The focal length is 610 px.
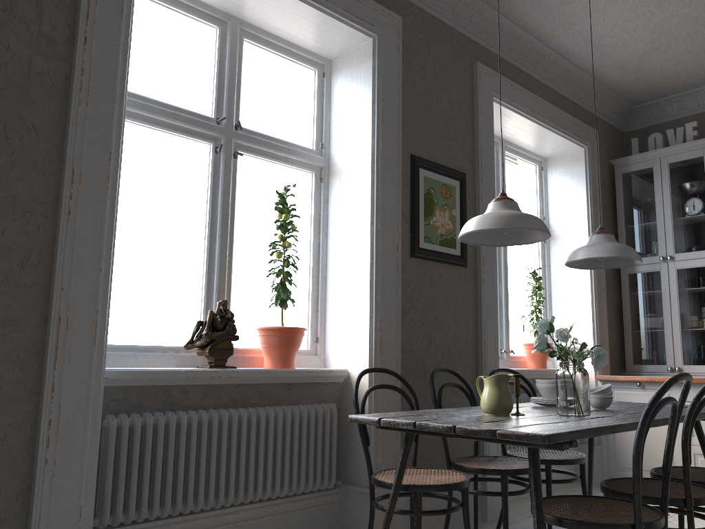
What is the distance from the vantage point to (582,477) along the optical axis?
335cm

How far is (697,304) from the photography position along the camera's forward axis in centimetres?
485

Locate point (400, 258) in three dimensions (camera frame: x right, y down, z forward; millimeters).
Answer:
(120, -33, 3396)

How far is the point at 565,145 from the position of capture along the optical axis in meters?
5.15

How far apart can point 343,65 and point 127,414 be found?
2.29 metres

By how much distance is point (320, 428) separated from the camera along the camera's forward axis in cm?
306

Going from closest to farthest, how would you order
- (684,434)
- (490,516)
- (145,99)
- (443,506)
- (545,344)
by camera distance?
(684,434)
(545,344)
(145,99)
(443,506)
(490,516)

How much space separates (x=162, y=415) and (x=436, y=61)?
8.77 ft

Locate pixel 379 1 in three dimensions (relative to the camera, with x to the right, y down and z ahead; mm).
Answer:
(1, -1532, 3557)

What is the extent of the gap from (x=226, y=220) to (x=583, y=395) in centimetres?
188

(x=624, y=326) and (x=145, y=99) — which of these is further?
(x=624, y=326)

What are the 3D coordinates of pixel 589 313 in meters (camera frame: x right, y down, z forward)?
(1.73, 0.40, 5.00)

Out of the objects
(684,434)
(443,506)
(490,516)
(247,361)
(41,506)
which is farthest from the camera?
(490,516)

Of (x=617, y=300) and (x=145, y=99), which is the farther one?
(x=617, y=300)

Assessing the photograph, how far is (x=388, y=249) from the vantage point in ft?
11.0

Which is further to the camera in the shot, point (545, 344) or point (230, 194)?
point (230, 194)

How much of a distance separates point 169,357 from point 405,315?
1280 millimetres

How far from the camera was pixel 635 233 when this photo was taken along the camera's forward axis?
17.3ft

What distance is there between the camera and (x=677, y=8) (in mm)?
4090

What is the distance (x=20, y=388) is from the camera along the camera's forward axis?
2.06 m

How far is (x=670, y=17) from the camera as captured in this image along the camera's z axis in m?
4.19

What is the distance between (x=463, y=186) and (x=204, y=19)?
70.7 inches

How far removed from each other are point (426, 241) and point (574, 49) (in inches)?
85.7
